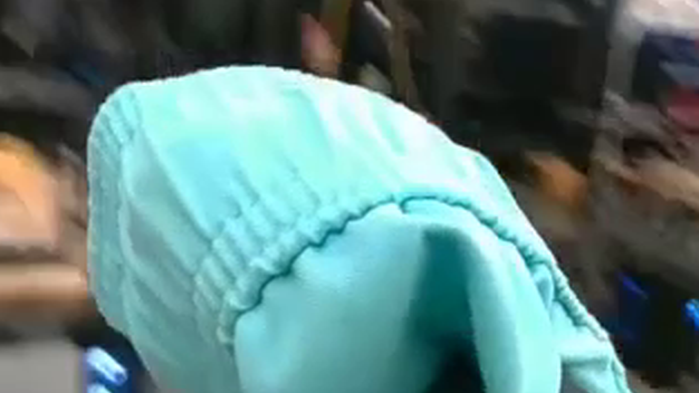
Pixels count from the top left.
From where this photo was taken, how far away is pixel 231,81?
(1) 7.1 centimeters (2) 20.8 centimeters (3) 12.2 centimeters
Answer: 3
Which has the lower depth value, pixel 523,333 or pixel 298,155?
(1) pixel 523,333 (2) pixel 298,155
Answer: 1
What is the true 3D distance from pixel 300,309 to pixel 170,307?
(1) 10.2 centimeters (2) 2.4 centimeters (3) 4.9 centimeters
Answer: 2
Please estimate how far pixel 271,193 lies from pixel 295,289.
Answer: 1.7 centimeters.
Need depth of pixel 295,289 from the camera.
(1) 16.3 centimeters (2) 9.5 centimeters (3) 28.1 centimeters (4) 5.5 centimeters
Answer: 2
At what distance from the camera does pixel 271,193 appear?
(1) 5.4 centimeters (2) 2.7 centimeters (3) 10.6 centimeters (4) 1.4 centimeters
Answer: 3
